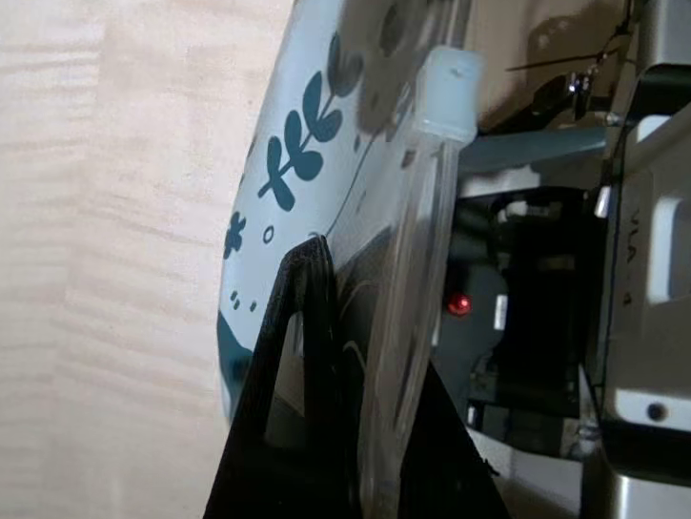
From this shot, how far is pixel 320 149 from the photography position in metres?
0.13

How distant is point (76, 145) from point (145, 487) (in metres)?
0.16

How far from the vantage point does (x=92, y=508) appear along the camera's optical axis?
0.25 metres

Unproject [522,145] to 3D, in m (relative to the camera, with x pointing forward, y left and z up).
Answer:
(0.847, -0.232, 0.150)

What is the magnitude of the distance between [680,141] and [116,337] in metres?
0.32

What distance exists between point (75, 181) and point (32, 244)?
0.114ft

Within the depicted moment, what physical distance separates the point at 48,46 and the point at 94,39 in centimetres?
2.3

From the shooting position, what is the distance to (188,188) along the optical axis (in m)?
0.27

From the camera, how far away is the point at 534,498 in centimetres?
78.4

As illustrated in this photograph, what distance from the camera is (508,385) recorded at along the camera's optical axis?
2.730ft

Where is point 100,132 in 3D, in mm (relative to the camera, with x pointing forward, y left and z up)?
(275, 113, 59)

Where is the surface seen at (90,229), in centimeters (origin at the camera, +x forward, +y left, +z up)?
(26.8, 11.5, 1.4)

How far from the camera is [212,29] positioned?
0.930 ft

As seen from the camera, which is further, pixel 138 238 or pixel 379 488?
pixel 138 238

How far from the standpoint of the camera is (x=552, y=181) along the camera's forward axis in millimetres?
845

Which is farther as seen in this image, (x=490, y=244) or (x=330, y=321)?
(x=490, y=244)

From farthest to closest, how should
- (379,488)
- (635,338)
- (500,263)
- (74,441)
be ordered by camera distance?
1. (500,263)
2. (635,338)
3. (74,441)
4. (379,488)

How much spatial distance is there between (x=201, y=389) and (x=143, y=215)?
82 millimetres

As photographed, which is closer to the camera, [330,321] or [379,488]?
[379,488]

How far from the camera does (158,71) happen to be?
0.28 meters

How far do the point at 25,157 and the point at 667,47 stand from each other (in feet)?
1.33

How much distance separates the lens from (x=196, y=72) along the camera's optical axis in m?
0.28

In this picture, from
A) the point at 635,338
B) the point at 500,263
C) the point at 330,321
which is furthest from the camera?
the point at 500,263
